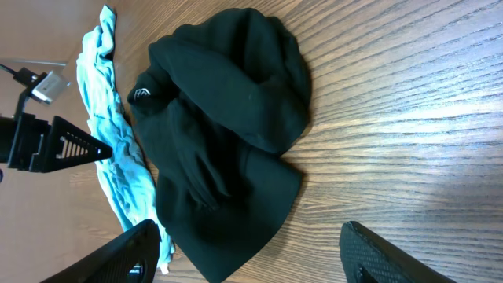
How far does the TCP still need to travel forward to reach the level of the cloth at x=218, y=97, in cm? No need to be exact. Around 14 cm to go.
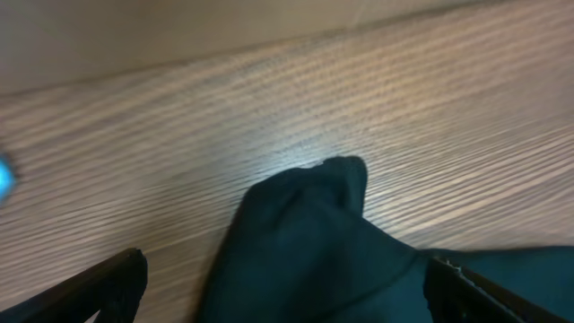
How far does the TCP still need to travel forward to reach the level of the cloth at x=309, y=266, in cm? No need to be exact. Around 7 cm to go.
